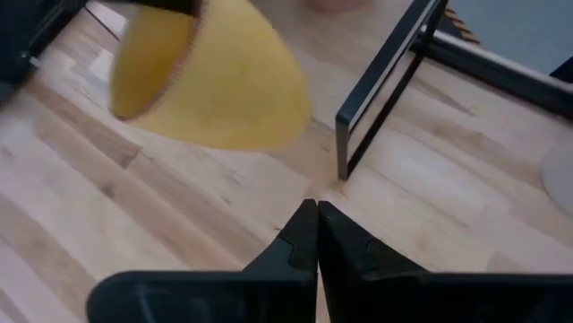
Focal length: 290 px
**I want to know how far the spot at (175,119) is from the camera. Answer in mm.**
127 millimeters.

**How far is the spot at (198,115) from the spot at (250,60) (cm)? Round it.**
3 centimeters.

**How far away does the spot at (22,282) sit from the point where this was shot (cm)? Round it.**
39 centimeters.

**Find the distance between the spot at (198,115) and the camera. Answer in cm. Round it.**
13 centimeters.

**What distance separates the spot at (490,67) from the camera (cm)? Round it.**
36 centimeters.

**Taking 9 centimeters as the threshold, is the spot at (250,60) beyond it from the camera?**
Yes.

